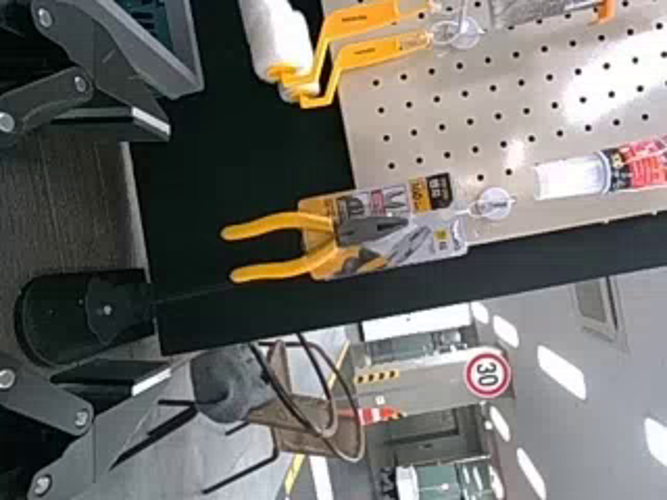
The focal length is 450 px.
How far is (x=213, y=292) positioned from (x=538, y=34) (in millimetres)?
448

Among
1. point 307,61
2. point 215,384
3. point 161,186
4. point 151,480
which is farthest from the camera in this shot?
point 151,480

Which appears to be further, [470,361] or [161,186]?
[470,361]

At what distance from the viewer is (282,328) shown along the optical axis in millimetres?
541

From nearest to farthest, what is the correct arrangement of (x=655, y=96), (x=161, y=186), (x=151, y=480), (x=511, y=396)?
(x=655, y=96), (x=161, y=186), (x=151, y=480), (x=511, y=396)

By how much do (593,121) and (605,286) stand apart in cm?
285.2

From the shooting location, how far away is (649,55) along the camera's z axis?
0.429m

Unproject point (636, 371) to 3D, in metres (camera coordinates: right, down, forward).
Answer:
(1.768, 0.713, 2.501)

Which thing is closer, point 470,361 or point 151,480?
point 151,480

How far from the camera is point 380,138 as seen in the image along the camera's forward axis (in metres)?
0.463

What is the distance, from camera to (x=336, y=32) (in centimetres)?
38.3

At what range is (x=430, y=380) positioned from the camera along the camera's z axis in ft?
14.129

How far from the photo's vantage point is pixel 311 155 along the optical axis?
51.0cm

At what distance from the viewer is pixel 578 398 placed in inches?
120.02

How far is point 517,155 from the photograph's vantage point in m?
0.448

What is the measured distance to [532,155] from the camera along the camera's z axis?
446mm

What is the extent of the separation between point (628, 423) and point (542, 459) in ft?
3.826

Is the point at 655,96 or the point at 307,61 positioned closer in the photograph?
the point at 307,61

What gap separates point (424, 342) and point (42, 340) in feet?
14.215

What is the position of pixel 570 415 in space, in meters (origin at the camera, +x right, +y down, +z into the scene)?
(1.715, 1.203, 3.151)

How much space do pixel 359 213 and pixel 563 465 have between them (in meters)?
3.626

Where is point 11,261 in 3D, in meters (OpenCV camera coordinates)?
(-0.257, 0.009, 0.379)

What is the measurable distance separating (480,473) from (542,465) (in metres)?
0.830
